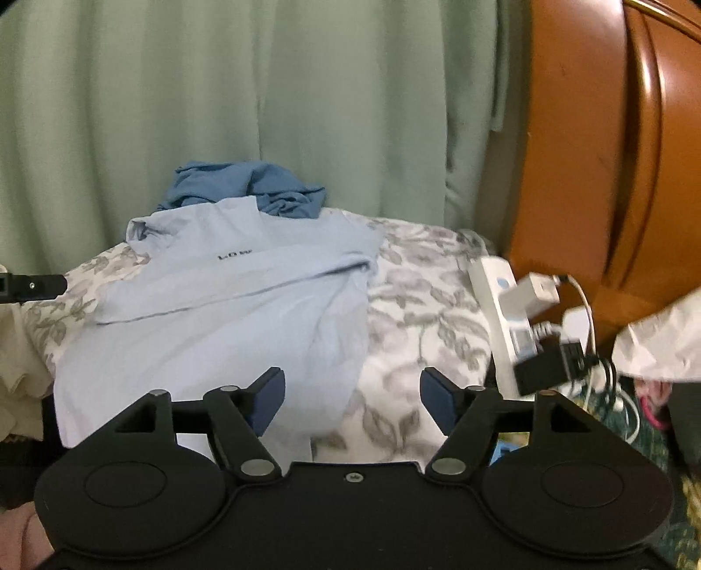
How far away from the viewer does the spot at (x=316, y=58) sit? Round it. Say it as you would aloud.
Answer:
fifty centimetres
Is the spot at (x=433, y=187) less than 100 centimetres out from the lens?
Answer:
yes
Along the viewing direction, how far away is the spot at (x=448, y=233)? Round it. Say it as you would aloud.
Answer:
fifty-four centimetres
